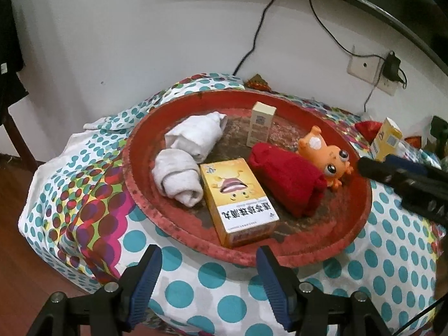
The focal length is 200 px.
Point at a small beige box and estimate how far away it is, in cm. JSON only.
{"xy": [262, 114], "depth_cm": 23.1}
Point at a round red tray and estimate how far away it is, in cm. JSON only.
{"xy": [298, 242], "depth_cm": 18.3}
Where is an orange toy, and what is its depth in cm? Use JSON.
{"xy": [330, 159], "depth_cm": 21.3}
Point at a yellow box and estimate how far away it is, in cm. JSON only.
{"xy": [244, 216], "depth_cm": 16.6}
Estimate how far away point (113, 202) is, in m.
0.208
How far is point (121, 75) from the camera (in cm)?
49.9
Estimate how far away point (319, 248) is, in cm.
17.5
